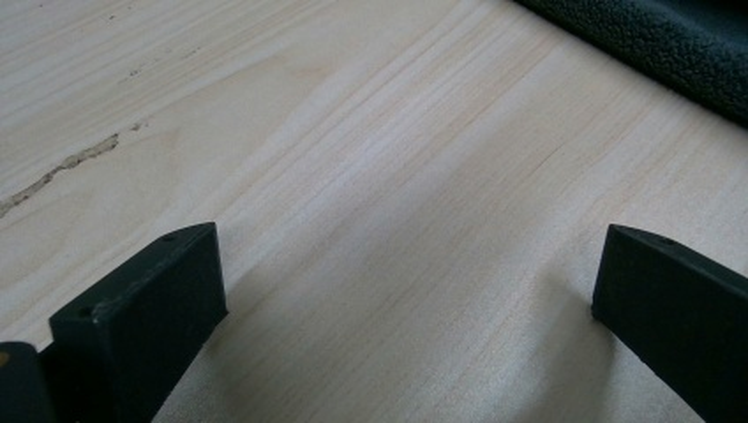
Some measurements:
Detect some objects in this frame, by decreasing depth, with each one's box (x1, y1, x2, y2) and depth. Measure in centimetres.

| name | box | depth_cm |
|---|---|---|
| black textured object | [517, 0, 748, 127] | 12.4 |
| black textured object | [593, 226, 748, 421] | 7.3 |
| black textured object | [39, 224, 228, 423] | 6.0 |

